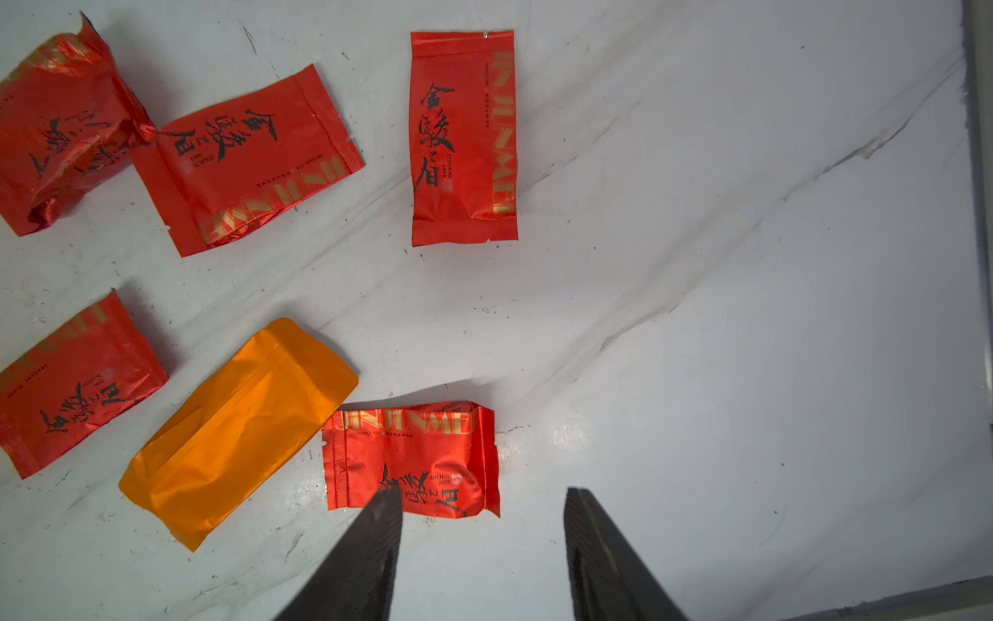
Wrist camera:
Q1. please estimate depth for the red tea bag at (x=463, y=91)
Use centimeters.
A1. 17.6 cm

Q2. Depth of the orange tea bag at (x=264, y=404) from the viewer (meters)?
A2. 0.179 m

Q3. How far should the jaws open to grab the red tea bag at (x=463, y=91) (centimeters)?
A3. 5.4 cm

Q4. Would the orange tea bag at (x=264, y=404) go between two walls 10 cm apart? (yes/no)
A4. Yes

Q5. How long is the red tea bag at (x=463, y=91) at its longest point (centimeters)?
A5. 10.9 cm

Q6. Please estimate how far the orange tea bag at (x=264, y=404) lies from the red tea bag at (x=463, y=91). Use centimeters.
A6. 18.1 cm

